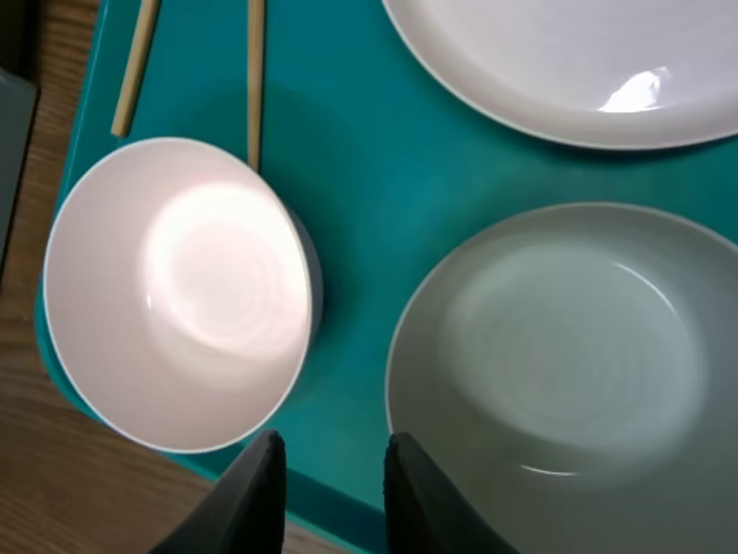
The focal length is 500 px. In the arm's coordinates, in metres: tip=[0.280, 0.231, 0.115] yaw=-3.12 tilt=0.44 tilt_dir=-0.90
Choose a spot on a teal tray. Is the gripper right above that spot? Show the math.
Teal tray: at (395, 170)
Spot straight below the gripper: (400, 353)
Offset right in the image ~ -0.008 m
Offset up in the image ~ 0.068 m
Image right, in the arm's axes = (cos(yaw), sin(yaw)) = (cos(-3.12), sin(-3.12)) = (-1.000, -0.022)
Image up, in the arm's axes = (-sin(yaw), cos(yaw)) = (0.022, -1.000)
Move = offset right * image right + offset up * image up = -0.008 * (-1.000, -0.022) + 0.068 * (0.022, -1.000) = (0.009, -0.068) m
Goal = tip + move = (0.280, 0.231) + (0.009, -0.068) = (0.289, 0.163) m
Distance to move = sqrt(0.009**2 + (-0.068)**2) = 0.069 m
Lined up (within 0.02 m)? 0.069 >= 0.02, so no
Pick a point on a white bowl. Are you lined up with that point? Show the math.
White bowl: at (180, 271)
Spot straight below the gripper: (400, 353)
Offset right in the image ~ -0.106 m
Offset up in the image ~ 0.024 m
Image right, in the arm's axes = (cos(yaw), sin(yaw)) = (cos(-3.12), sin(-3.12)) = (-1.000, -0.022)
Image up, in the arm's axes = (-sin(yaw), cos(yaw)) = (0.022, -1.000)
Move = offset right * image right + offset up * image up = -0.106 * (-1.000, -0.022) + 0.024 * (0.022, -1.000) = (0.107, -0.022) m
Goal = tip + move = (0.280, 0.231) + (0.107, -0.022) = (0.387, 0.209) m
Distance to move = sqrt(0.107**2 + (-0.022)**2) = 0.109 m
Lined up (within 0.02 m)? 0.109 >= 0.02, so no
